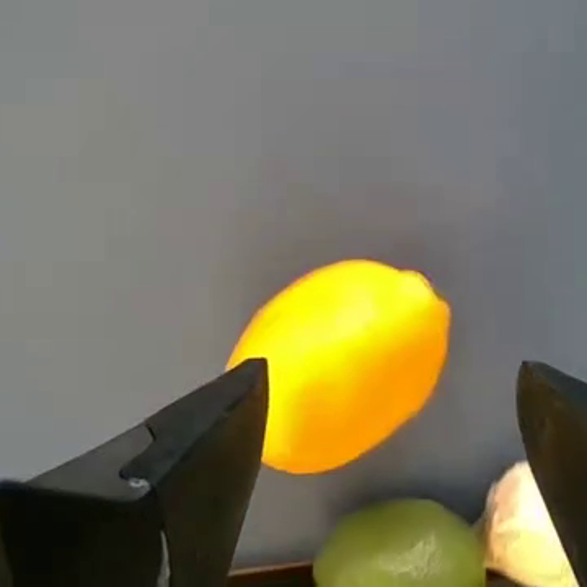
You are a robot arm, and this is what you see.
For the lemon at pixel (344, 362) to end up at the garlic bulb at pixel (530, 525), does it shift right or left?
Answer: Right.
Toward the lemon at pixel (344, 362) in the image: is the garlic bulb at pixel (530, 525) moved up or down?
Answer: Up.
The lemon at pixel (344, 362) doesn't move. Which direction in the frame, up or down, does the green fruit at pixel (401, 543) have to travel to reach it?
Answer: Up.
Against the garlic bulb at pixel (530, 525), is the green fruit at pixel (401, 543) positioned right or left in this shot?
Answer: Left.
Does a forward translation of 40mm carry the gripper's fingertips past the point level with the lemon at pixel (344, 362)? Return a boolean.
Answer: True
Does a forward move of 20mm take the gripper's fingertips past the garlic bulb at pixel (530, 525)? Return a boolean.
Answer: False
